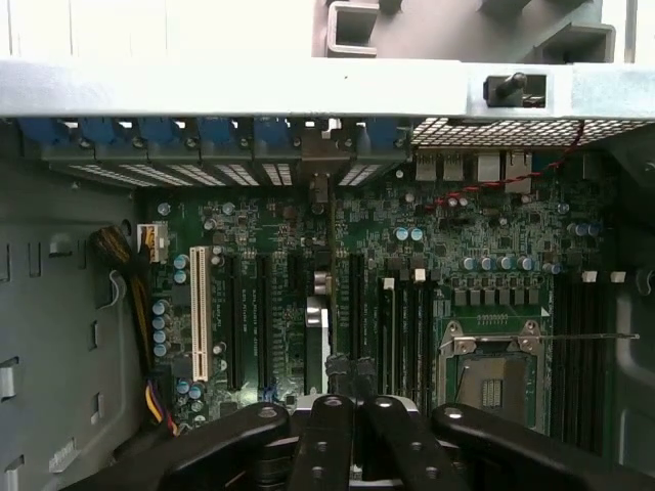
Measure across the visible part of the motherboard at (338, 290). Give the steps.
Physical size ≈ 27.5 cm
Edge pixels: (151, 287), (553, 294)
Size in pixels = √((553 - 151)² + (294 - 287)²) = 402 px
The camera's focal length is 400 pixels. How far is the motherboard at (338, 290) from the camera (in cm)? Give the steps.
Depth = focal length · physical size / size in pixels = 400 · 27.5 / 402 = 27.4 cm
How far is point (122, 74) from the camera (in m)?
0.114
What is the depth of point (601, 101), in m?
0.124
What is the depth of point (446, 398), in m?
0.279
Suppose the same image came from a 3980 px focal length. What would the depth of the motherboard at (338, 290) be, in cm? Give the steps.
Depth = focal length · physical size / size in pixels = 3980 · 27.5 / 402 = 272.3 cm
